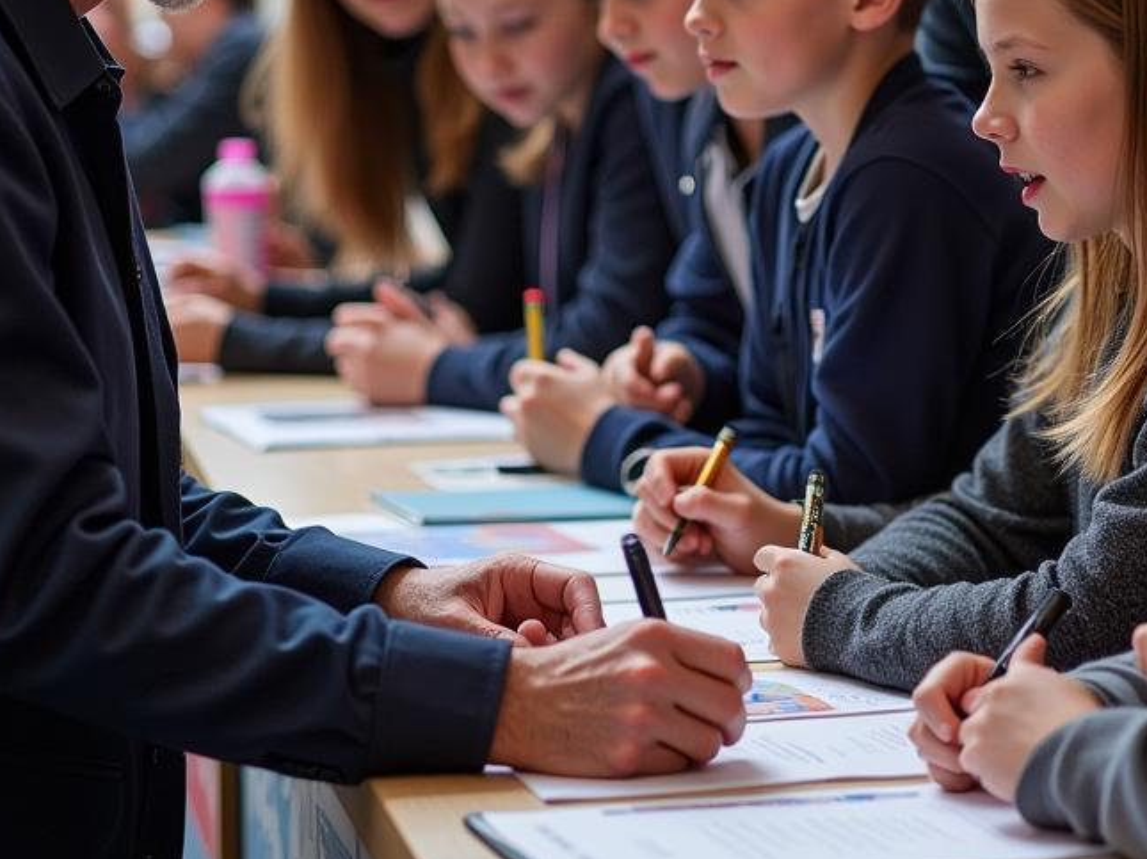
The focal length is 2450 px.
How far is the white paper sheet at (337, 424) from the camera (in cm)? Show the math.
Edge pixels: (212, 428), (503, 418)
True size ~ 35.2 cm
Apparent size = sqrt((503 - 212)**2 + (428 - 418)**2) = 291 px
Distance from the camera = focal length * true size / apparent size = 2450 * 35.2 / 291 = 296.4 cm
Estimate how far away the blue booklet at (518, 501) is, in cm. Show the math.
Edge pixels: (382, 508), (626, 498)
True size ~ 23.2 cm
Apparent size = sqrt((626 - 382)**2 + (508 - 498)**2) = 244 px
Distance from the camera = focal length * true size / apparent size = 2450 * 23.2 / 244 = 233.0 cm
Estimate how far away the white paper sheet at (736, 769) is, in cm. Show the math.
Edge pixels: (521, 779), (912, 749)
True size ~ 23.4 cm
Apparent size = sqrt((912 - 521)**2 + (779 - 749)**2) = 392 px
Distance from the camera = focal length * true size / apparent size = 2450 * 23.4 / 392 = 146.2 cm
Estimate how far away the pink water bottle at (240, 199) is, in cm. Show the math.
Edge pixels: (250, 138), (250, 279)
True size ~ 23.1 cm
Apparent size = 279 - 138 = 141 px
Distance from the camera = focal length * true size / apparent size = 2450 * 23.1 / 141 = 401.4 cm
